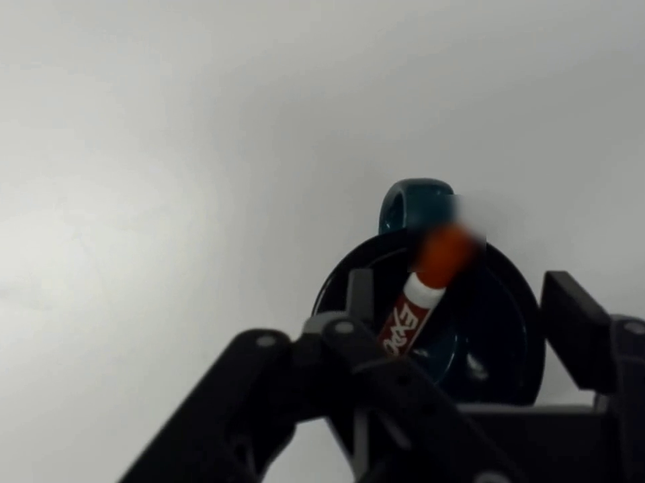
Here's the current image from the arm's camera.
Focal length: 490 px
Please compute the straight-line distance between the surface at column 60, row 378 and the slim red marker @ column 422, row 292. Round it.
About 20 cm.
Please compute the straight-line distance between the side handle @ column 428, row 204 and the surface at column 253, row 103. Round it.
About 14 cm.
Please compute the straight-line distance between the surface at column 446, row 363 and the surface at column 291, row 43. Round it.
About 22 cm.
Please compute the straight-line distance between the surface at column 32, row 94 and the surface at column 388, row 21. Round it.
About 22 cm.
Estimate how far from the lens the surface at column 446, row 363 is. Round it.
About 27 cm.
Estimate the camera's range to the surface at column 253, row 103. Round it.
About 31 cm.
